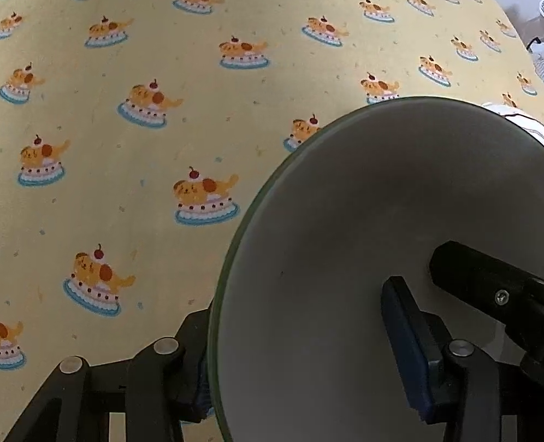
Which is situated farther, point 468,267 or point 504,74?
point 504,74

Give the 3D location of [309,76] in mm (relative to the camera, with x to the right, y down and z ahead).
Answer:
(26, -108, 234)

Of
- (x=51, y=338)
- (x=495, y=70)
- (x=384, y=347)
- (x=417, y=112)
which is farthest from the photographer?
(x=495, y=70)

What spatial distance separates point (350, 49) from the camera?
0.25 meters

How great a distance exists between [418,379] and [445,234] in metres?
0.06

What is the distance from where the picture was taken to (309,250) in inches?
3.57

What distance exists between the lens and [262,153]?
0.682 feet

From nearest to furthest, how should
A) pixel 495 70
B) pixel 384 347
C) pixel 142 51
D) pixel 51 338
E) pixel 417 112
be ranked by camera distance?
pixel 417 112 < pixel 384 347 < pixel 51 338 < pixel 142 51 < pixel 495 70

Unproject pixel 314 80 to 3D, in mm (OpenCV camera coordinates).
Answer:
(30, -105, 234)

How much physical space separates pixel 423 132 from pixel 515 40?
46.9cm

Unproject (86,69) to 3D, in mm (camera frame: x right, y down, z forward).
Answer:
(-138, -104, 199)

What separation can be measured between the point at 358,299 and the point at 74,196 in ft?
0.55

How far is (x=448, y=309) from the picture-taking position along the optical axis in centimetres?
11.4

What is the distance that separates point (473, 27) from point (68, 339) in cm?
51.1

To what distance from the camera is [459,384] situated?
63 mm

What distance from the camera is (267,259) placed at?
7.5 centimetres

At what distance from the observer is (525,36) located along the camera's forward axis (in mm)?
568

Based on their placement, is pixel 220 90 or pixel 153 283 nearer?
pixel 153 283

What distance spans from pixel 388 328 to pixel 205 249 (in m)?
0.12

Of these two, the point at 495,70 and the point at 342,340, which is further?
the point at 495,70

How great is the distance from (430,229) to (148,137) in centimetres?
16.8

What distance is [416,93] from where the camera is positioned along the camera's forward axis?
0.25 metres

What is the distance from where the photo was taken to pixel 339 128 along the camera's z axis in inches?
2.96
